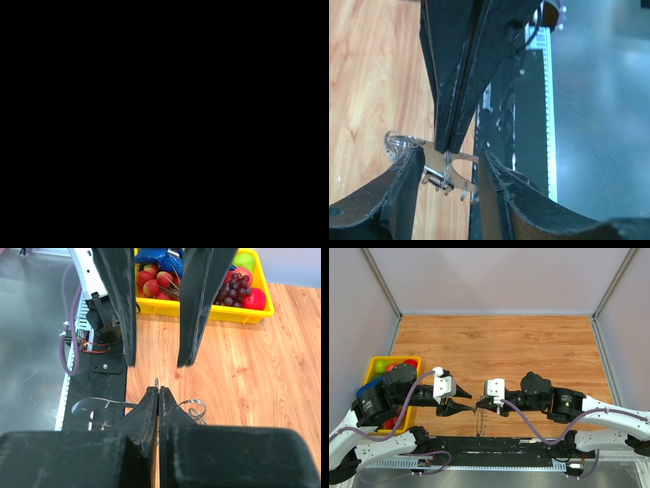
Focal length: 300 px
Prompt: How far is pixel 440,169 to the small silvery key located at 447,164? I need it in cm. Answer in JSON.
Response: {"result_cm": 0.5}

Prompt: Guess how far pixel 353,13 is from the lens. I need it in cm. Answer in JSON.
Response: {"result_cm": 57.7}

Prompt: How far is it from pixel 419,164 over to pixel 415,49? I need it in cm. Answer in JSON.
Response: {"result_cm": 45.4}

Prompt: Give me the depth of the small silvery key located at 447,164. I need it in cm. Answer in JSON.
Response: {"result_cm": 17.7}

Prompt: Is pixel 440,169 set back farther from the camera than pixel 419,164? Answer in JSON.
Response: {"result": true}

